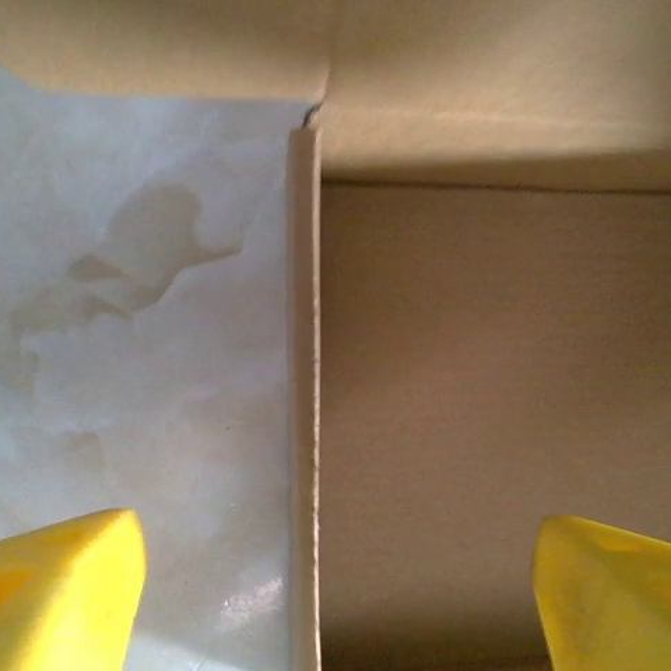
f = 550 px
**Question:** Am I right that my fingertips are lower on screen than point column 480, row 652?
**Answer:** No

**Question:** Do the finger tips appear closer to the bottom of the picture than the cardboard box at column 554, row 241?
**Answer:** Yes

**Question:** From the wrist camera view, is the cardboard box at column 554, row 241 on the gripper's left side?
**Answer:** No

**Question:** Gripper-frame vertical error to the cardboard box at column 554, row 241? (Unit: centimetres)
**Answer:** Up 2.7 centimetres

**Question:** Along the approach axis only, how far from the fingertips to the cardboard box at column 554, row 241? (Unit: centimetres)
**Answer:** Approximately 9.1 centimetres

